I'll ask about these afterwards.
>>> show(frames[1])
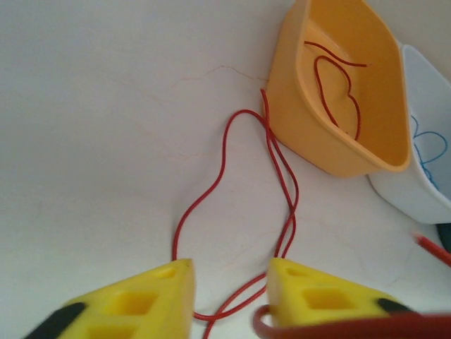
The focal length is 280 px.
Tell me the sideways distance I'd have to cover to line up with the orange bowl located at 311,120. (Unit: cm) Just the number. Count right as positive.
6.8
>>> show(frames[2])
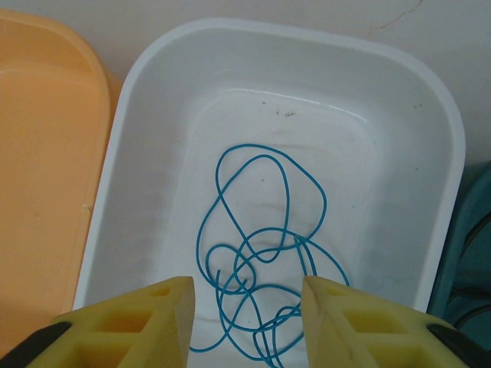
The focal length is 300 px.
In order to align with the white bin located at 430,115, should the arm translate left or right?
right
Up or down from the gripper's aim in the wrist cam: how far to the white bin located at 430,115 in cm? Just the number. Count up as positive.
3.8
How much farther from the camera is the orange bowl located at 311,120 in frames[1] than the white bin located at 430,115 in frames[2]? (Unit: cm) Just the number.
9.0
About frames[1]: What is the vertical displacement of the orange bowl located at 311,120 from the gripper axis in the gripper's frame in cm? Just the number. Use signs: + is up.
0.8
